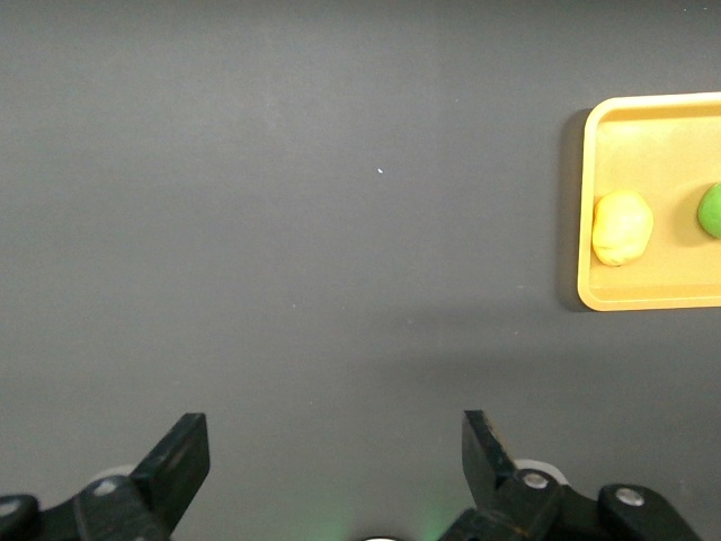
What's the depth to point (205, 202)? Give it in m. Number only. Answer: 0.576
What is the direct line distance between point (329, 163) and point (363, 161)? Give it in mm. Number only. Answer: 44
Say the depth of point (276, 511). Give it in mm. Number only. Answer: 661
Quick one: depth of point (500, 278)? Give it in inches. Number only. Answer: 23.2
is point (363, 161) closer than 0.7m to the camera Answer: Yes.
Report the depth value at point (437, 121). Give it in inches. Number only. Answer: 21.7
